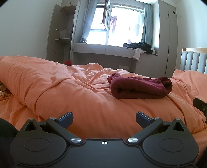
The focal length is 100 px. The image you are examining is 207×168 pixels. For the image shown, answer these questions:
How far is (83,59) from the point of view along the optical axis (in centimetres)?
232.8

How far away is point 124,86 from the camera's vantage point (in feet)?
0.981

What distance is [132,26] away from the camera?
2395mm

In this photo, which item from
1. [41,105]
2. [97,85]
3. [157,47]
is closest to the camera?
[41,105]

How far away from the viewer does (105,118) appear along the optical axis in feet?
0.750

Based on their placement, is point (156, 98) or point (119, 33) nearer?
point (156, 98)

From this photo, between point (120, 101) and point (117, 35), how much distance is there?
278.4cm

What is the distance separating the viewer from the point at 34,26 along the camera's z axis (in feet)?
3.530

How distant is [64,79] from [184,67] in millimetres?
1799

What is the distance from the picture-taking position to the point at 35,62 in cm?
58.0

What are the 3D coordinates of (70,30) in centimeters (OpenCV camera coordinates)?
(-84.7, -146.8, 191.8)

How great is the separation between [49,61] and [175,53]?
2472 millimetres

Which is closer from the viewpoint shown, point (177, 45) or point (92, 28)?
point (177, 45)

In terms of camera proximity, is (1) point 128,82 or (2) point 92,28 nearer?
(1) point 128,82

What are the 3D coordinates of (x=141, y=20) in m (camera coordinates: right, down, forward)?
(1.096, -2.142, 2.238)

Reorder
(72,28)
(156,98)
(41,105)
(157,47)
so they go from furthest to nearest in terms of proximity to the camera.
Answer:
1. (157,47)
2. (72,28)
3. (156,98)
4. (41,105)

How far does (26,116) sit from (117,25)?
3.083 meters

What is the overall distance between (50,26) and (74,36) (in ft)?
2.048

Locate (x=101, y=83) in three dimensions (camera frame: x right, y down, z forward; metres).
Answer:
(-0.023, -0.040, 0.535)

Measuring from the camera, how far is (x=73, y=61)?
6.372 ft

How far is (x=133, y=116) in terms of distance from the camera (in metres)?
0.234

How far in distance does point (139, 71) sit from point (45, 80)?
74.82 inches

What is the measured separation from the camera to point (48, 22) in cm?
138.5
